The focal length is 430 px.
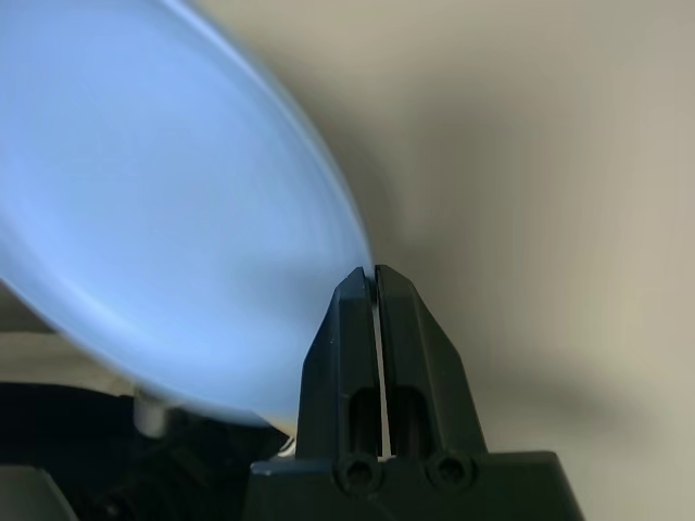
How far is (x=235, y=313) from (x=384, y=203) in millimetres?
73

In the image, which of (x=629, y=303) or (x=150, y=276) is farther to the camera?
(x=150, y=276)

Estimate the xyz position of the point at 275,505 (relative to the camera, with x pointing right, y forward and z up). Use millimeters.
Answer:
(-9, 59, -34)

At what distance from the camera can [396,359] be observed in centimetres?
8.7

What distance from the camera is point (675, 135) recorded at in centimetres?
11.7

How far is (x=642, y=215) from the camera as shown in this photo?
4.73 inches

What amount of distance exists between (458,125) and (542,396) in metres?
0.10

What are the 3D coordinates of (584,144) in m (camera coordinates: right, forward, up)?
(0.074, 0.129, 0.035)

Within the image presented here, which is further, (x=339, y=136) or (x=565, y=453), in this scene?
(x=339, y=136)

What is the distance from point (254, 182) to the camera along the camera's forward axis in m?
0.14

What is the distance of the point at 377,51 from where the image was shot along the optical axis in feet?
0.57

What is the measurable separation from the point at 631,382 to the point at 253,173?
0.13 meters

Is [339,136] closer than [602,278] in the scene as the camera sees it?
No

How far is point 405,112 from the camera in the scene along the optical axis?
16.6cm

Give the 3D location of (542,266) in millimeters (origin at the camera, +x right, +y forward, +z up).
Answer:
(64, 135, -2)

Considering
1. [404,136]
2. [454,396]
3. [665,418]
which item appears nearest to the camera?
[454,396]

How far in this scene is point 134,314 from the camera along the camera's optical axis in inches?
7.18

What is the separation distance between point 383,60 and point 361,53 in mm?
13

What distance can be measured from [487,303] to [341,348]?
0.07m

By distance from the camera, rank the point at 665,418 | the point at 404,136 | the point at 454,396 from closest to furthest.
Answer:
the point at 454,396 → the point at 665,418 → the point at 404,136

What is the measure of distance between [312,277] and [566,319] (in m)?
0.08

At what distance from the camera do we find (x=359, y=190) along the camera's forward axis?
6.93 inches

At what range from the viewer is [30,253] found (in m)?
0.18
